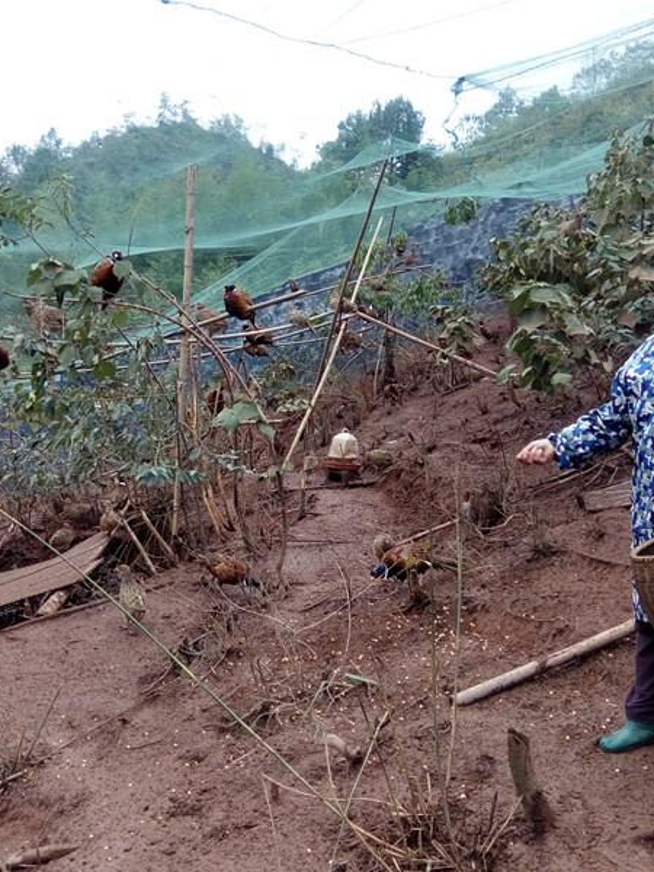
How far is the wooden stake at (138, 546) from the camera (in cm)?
394.9
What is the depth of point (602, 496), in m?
3.867
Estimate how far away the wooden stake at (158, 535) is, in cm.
403.5
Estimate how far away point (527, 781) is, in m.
1.863
